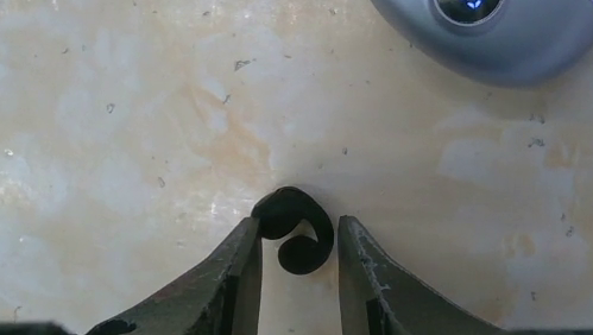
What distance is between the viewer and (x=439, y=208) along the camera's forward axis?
0.498 feet

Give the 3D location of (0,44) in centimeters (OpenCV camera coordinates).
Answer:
(-9.7, -4.0, 17.0)

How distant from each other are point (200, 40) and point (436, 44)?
0.237 ft

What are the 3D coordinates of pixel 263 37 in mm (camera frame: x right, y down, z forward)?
(-10, -38, 152)

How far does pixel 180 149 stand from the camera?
0.165 m

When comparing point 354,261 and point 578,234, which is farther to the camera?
point 578,234

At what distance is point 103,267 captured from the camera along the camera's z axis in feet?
0.590

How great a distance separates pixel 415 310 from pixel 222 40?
10.2 cm

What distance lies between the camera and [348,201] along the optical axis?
15.7 cm

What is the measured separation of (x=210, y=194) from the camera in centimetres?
16.6

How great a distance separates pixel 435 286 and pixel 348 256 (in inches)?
1.89

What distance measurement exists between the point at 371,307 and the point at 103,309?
12.9 centimetres

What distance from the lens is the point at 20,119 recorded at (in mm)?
174

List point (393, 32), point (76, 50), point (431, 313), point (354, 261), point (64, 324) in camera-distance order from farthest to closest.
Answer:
point (64, 324) → point (76, 50) → point (393, 32) → point (354, 261) → point (431, 313)

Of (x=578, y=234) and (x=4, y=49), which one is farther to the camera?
(x=4, y=49)

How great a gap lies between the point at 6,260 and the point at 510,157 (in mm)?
175

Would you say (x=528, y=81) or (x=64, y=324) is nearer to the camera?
(x=528, y=81)

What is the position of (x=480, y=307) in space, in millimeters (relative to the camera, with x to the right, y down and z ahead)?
(57, 43, 156)

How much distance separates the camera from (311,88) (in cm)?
15.2

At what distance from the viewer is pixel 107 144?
0.169 m

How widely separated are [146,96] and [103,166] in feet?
0.094

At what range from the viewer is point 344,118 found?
0.152m

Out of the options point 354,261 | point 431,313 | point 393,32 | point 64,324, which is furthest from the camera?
point 64,324
